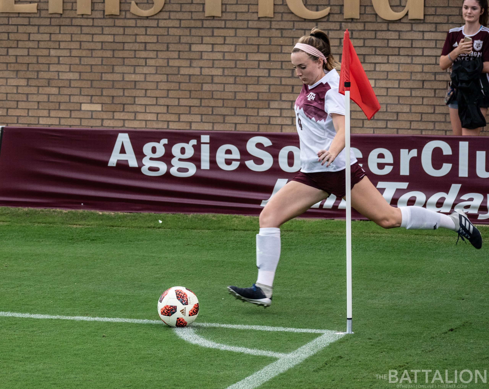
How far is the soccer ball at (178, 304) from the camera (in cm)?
891.4
